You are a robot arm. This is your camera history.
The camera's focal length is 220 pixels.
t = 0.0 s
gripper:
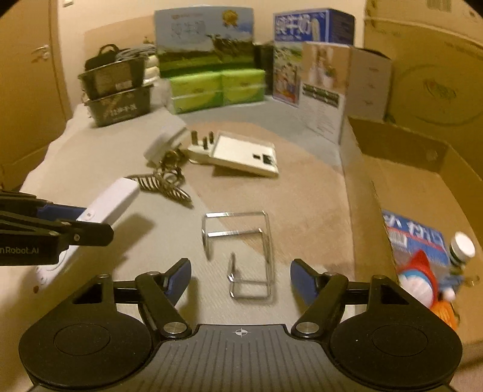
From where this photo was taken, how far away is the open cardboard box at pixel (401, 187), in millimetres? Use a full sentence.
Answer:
The open cardboard box at pixel (401, 187) appears at a camera distance of 260mm.
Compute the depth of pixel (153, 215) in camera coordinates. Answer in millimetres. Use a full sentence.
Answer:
From where the picture was taken, pixel (153, 215) is about 227mm away.
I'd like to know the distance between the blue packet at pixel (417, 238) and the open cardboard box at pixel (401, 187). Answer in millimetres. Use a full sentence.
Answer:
The distance of the blue packet at pixel (417, 238) from the open cardboard box at pixel (401, 187) is about 151mm.
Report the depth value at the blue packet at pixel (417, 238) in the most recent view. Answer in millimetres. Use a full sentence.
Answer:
The blue packet at pixel (417, 238) in the most recent view sits 145mm from the camera.
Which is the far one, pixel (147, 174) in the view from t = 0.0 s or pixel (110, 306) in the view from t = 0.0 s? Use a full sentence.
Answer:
Of pixel (147, 174) in the view from t = 0.0 s and pixel (110, 306) in the view from t = 0.0 s, the more remote from the camera is pixel (147, 174) in the view from t = 0.0 s.
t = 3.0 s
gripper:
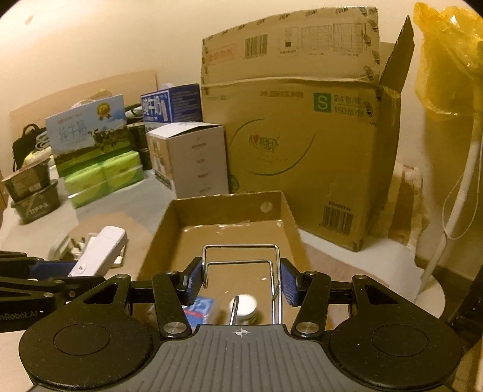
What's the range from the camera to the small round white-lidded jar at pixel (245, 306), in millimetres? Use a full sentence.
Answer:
The small round white-lidded jar at pixel (245, 306) sits 246mm from the camera.
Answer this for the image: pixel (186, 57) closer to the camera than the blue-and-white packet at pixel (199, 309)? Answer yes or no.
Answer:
no
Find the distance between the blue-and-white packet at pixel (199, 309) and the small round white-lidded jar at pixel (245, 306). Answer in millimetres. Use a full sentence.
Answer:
distance from the blue-and-white packet at pixel (199, 309) to the small round white-lidded jar at pixel (245, 306) is roughly 54mm
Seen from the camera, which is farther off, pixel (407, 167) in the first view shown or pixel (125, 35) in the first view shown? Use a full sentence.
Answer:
Between pixel (407, 167) in the first view shown and pixel (125, 35) in the first view shown, the greater distance from the camera belongs to pixel (125, 35) in the first view shown.
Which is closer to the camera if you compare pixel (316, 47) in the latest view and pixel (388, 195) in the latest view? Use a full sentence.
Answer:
In the depth comparison of pixel (316, 47) in the latest view and pixel (388, 195) in the latest view, the closer one is pixel (316, 47) in the latest view.
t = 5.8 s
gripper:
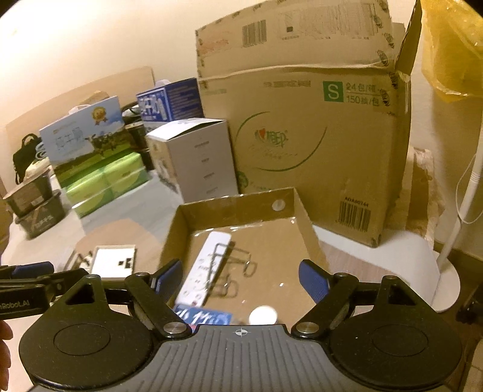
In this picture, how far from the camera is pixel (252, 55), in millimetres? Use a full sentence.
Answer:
The distance from the camera to pixel (252, 55) comes out to 306mm.
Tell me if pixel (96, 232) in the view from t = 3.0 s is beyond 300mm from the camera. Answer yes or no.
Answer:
yes
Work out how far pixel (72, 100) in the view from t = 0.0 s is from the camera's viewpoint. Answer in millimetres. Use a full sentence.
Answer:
Relative to the camera, pixel (72, 100) in the view from t = 0.0 s sits at a depth of 1160mm.
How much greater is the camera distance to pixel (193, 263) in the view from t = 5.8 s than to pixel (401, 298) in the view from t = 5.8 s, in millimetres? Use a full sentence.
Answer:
The distance from the camera to pixel (193, 263) in the view from t = 5.8 s exceeds that to pixel (401, 298) in the view from t = 5.8 s by 292mm.
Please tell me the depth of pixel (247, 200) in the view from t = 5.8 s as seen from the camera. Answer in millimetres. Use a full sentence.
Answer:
Seen from the camera, pixel (247, 200) in the view from t = 5.8 s lies at a depth of 397mm.
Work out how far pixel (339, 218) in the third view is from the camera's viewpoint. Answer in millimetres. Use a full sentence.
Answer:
The distance between the lens and pixel (339, 218) in the third view is 349mm.
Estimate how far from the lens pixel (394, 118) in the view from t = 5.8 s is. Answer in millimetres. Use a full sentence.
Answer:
The distance from the camera to pixel (394, 118) in the view from t = 5.8 s is 211mm.
